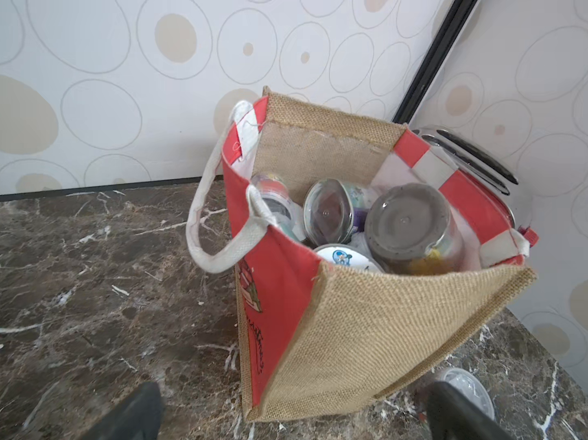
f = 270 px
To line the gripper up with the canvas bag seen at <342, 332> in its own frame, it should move 3.4 centimeters to the right and 5.4 centimeters down.
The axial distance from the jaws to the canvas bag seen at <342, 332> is 8.6 centimeters.
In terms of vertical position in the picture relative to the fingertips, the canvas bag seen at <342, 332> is further up.
